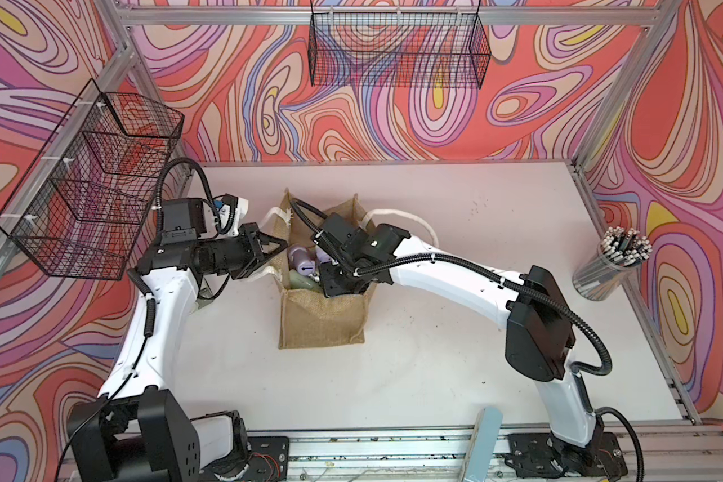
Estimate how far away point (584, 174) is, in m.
1.264
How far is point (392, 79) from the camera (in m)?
1.069
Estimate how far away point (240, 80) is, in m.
1.052
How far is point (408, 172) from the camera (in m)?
1.255
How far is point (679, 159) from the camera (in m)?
0.869
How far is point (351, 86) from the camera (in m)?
1.073
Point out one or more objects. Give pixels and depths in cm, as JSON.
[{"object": "small green white device", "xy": [199, 303], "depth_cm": 92.2}, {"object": "cup of pens", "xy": [620, 253], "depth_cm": 82.3}, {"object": "grey blue bar", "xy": [486, 438], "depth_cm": 73.2}]
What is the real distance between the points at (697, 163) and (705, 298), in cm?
26.6
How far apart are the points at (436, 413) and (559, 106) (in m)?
0.836
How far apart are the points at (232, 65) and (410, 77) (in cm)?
44.5
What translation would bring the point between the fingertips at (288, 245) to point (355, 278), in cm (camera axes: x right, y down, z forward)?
13.2, 3.3, -16.1
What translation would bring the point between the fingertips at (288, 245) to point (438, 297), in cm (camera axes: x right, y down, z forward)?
25.1, 5.2, -20.0
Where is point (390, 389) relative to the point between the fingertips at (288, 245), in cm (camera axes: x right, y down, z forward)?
19.8, 29.8, 5.5
